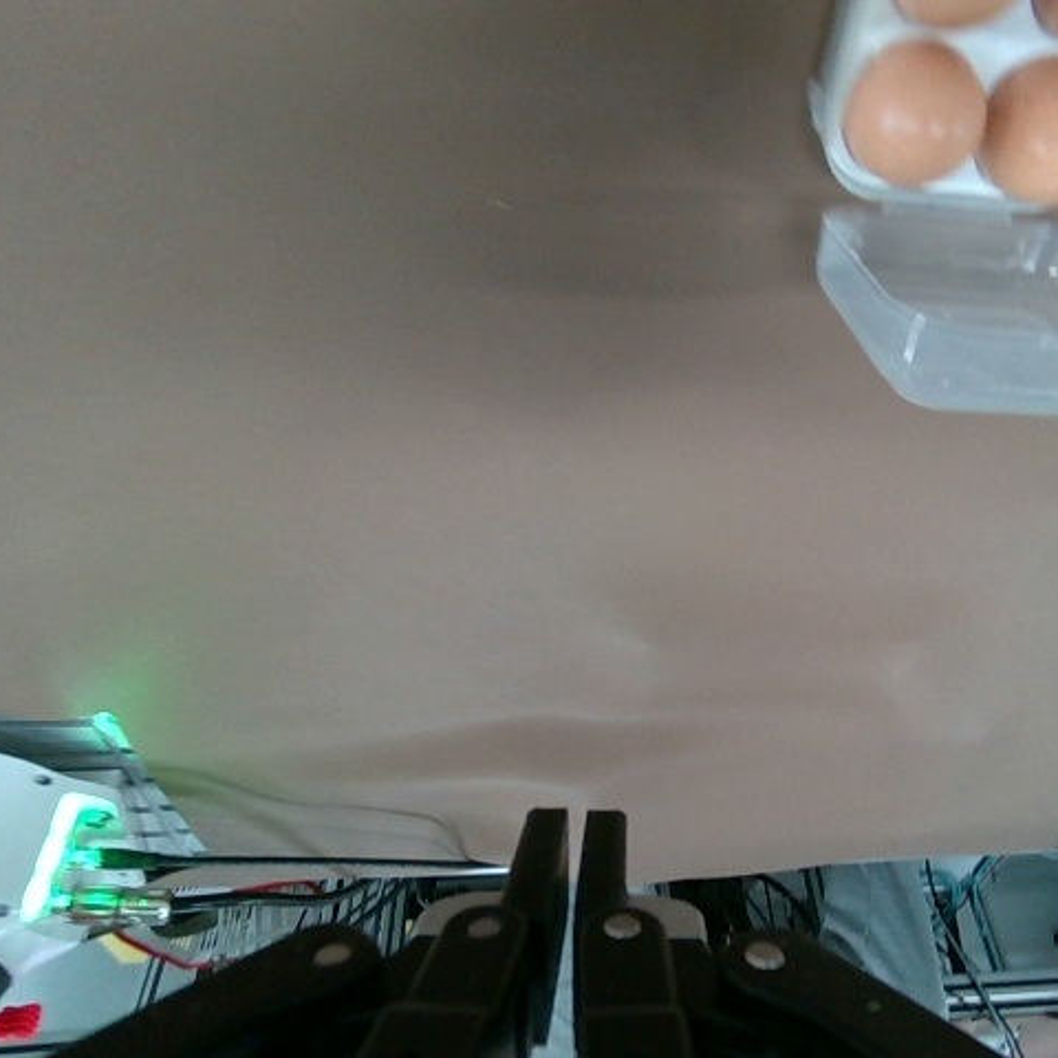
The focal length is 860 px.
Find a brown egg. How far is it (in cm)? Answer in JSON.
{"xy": [915, 115], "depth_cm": 25.4}
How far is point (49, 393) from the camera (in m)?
0.358
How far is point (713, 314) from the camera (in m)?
0.358
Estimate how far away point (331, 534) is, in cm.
43.3
